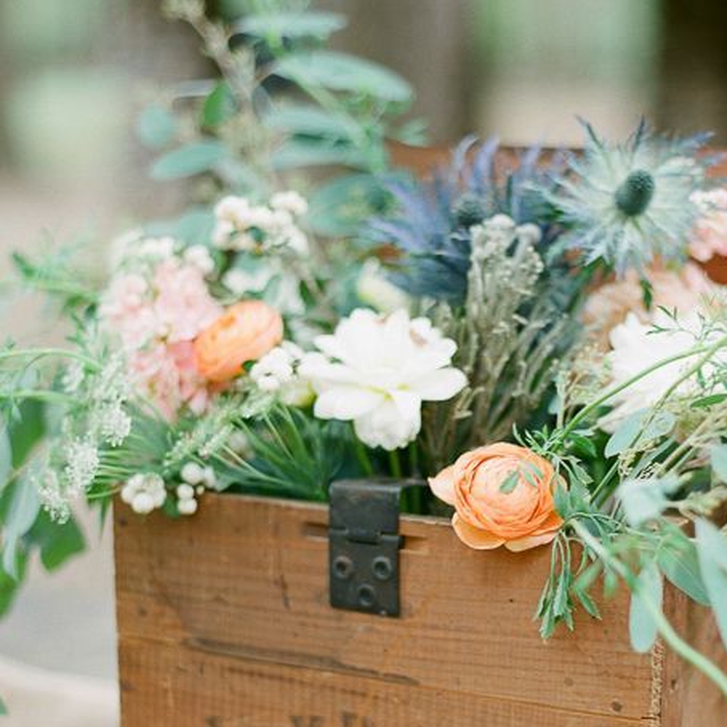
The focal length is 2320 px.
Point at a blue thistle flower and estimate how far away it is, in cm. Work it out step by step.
Location: (460, 210)
Edge pixels: (391, 269), (561, 156)
Size in pixels = √((561 − 391)² + (269 − 156)²) = 204 px
Actual size ≈ 11.9 cm
Depth = focal length × actual size ÷ size in pixels = 2320 × 11.9 ÷ 204 = 135.3 cm
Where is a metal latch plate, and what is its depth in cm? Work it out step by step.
Location: (365, 545)
Edge pixels: (364, 477), (367, 614)
Size in pixels = √((367 − 364)² + (614 − 477)²) = 137 px
Actual size ≈ 7.5 cm
Depth = focal length × actual size ÷ size in pixels = 2320 × 7.5 ÷ 137 = 127.0 cm
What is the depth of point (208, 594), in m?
1.343
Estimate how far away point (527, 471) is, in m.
1.215
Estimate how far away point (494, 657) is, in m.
1.261
